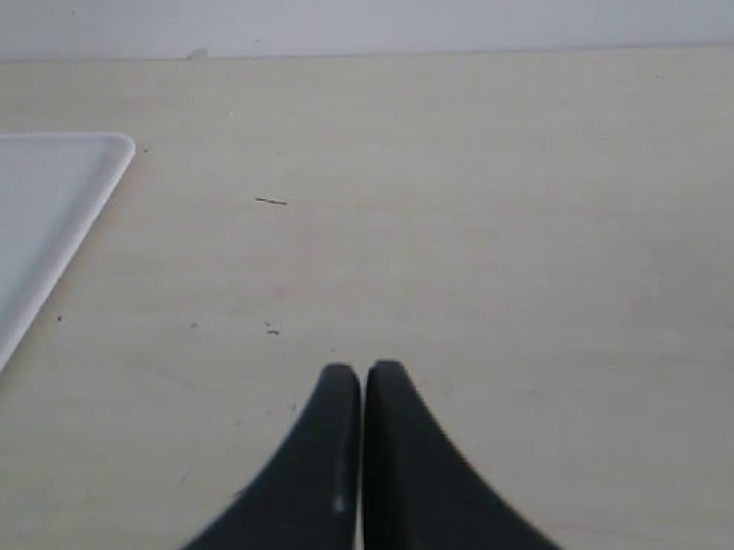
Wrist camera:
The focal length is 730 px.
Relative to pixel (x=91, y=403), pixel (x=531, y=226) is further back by 0.084 m.
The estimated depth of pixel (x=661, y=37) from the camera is 0.631 m.
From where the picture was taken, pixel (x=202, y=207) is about 0.479 m away.
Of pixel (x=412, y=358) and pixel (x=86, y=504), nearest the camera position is pixel (x=86, y=504).
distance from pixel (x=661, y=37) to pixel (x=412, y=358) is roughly 0.433 m
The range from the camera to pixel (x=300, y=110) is 0.579 m.
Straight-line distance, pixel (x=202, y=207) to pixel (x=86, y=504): 0.215 m.
